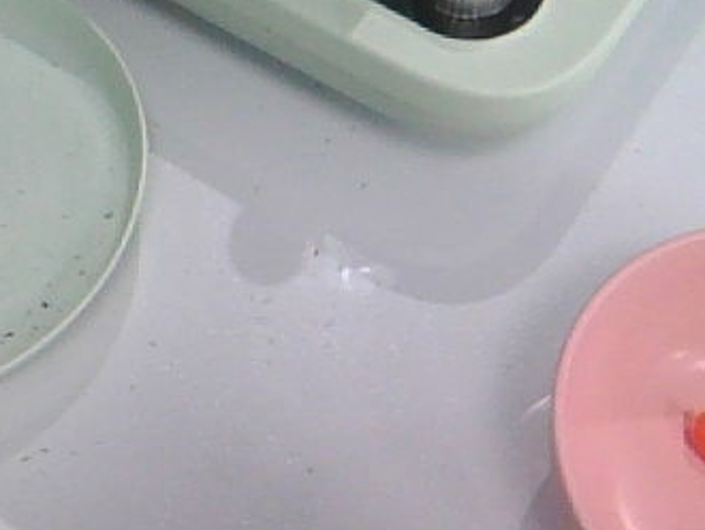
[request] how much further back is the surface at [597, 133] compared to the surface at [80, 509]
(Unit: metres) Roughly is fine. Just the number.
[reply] 0.09
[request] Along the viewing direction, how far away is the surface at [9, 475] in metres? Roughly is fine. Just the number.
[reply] 0.32
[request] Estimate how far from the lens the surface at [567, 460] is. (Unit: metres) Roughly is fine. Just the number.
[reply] 0.28
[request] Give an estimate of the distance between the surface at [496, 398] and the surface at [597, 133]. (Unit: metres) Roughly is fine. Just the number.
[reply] 0.11
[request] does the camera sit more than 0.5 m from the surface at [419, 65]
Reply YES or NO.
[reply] NO
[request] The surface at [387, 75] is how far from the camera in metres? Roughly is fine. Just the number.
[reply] 0.34
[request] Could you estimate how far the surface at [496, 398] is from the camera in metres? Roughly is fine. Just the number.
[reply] 0.35
